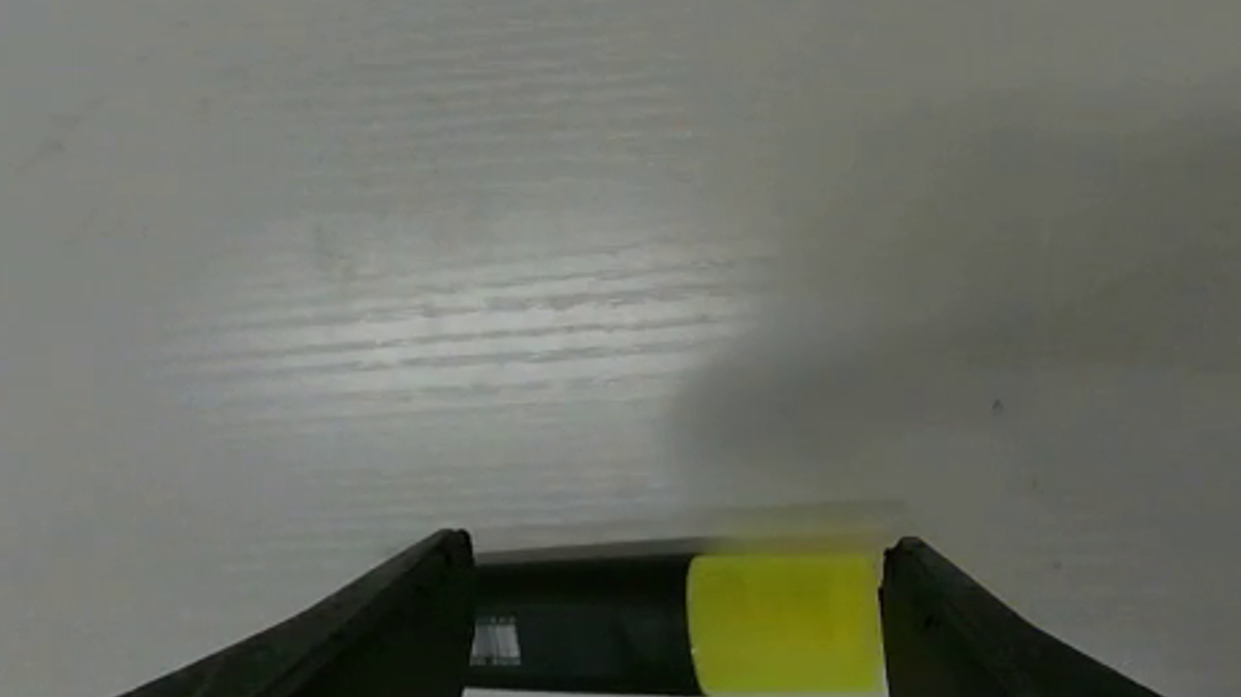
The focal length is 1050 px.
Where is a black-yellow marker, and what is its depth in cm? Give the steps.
Pixel: (604, 618)
Opposite edges: (675, 546), (675, 692)
Apparent span = 692 - 546 = 146 px
Real span ≈ 2.7 cm
Distance = focal length · real span / apparent span = 1050 · 2.7 / 146 = 19.4 cm
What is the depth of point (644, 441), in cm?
20.0
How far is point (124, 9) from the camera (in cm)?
20.3
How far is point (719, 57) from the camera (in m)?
0.180
